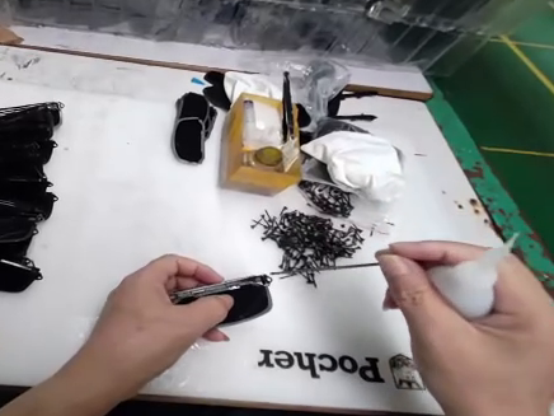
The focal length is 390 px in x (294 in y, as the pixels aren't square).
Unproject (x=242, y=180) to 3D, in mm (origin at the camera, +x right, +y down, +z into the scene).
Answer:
(-31, -33, 360)

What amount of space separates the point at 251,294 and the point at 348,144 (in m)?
0.216

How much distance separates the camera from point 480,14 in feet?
1.854

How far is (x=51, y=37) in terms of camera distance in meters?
0.423

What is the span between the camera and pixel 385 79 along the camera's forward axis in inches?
23.85

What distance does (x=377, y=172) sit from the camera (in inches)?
16.38

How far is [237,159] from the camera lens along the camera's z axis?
0.363 meters

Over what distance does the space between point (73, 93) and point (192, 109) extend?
0.135 m

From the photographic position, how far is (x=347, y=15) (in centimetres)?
53.1

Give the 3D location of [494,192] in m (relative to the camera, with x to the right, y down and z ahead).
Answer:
(0.233, -0.026, 0.562)

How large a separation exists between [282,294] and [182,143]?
0.209 metres

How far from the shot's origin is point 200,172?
0.388 metres

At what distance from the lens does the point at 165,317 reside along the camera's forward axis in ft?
0.767

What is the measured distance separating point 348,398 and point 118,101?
40.4cm

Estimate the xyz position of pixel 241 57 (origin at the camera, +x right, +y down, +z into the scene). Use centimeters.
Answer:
(-4.6, -26.6, 52.6)

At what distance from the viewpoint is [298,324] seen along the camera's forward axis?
336 millimetres

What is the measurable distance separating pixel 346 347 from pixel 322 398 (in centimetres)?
5.1
